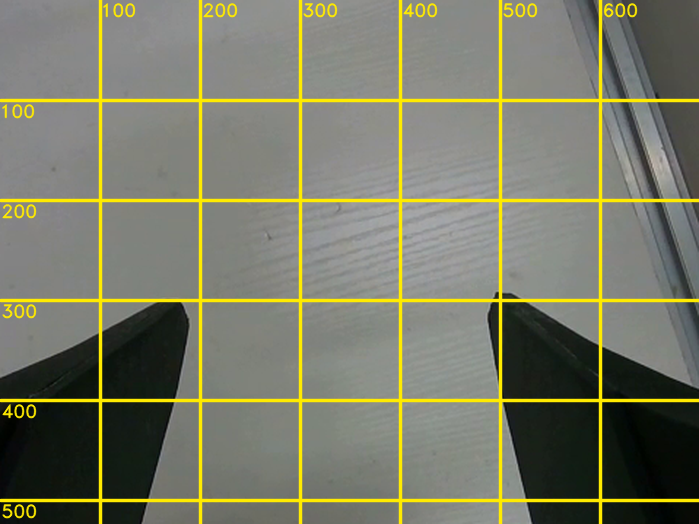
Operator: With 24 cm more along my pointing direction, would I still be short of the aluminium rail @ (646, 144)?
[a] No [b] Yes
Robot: a
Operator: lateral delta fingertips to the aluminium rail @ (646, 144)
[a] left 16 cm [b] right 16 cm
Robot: b
